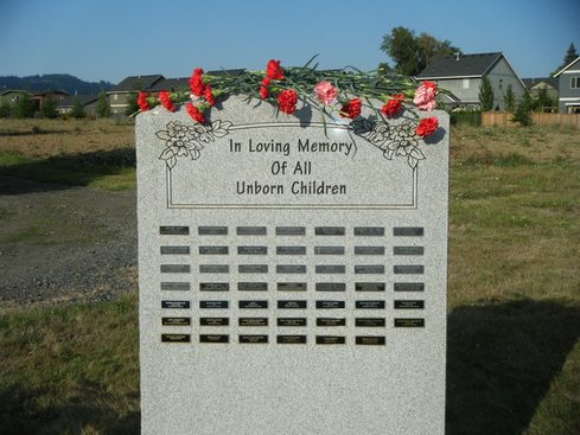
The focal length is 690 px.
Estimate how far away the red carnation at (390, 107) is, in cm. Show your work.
Endpoints: (381, 107), (402, 107)
Physical size ~ 12.4 cm
Apparent size = 402 - 381 = 21 px
Depth = focal length * physical size / apparent size = 690 * 12.4 / 21 = 407.4 cm
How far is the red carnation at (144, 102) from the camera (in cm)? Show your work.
Endpoints: (140, 91), (145, 111)
Physical size ~ 13.0 cm
Apparent size = sqrt((145 - 140)**2 + (111 - 91)**2) = 21 px
Depth = focal length * physical size / apparent size = 690 * 13.0 / 21 = 427.1 cm
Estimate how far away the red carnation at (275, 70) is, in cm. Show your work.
Endpoints: (274, 59), (274, 80)
Physical size ~ 12.0 cm
Apparent size = 80 - 59 = 21 px
Depth = focal length * physical size / apparent size = 690 * 12.0 / 21 = 394.3 cm
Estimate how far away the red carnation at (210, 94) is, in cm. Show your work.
Endpoints: (206, 85), (214, 106)
Physical size ~ 13.2 cm
Apparent size = sqrt((214 - 206)**2 + (106 - 85)**2) = 22 px
Depth = focal length * physical size / apparent size = 690 * 13.2 / 22 = 414.0 cm
